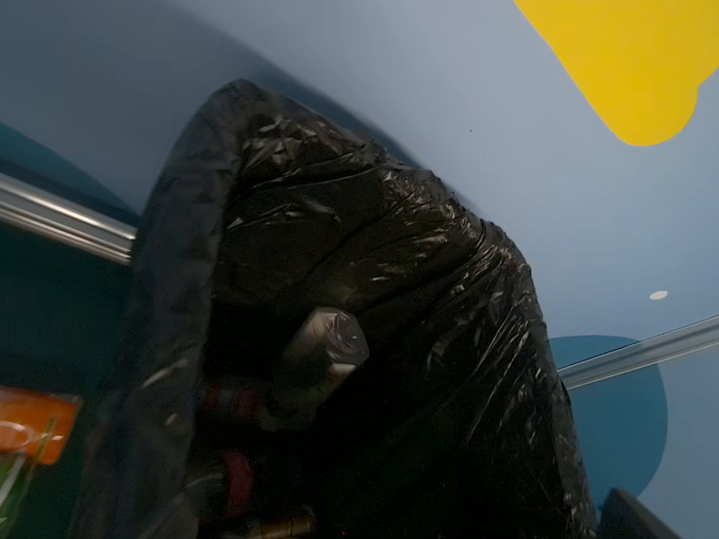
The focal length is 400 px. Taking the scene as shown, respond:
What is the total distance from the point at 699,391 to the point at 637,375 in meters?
0.098

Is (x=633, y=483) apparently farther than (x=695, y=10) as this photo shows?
Yes

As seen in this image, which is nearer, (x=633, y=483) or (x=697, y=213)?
(x=697, y=213)

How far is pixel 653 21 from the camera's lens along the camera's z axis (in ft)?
0.890

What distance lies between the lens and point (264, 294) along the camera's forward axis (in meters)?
0.389

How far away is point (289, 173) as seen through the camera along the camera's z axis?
257 mm

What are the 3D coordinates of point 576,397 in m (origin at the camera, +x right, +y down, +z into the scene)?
(0.452, 0.248, 0.787)

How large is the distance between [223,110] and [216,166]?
34mm

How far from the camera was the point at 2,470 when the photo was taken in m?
0.348

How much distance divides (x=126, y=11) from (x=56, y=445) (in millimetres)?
340

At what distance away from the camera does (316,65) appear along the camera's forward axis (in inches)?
12.60

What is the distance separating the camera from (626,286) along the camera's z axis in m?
0.559

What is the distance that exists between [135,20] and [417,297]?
0.974ft

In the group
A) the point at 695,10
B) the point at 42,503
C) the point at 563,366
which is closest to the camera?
the point at 695,10

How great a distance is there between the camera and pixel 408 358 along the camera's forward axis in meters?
0.417

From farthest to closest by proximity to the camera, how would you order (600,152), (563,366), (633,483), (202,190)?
(563,366)
(633,483)
(600,152)
(202,190)

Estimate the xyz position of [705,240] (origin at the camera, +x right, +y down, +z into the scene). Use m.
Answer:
(0.435, -0.033, 0.465)

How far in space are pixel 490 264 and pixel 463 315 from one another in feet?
0.179

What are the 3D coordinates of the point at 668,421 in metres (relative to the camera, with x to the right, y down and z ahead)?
(0.547, 0.250, 0.656)

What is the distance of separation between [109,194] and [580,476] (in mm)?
507

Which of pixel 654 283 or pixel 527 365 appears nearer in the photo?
pixel 527 365

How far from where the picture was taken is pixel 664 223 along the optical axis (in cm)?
44.5

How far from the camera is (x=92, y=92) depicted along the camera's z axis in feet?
1.169
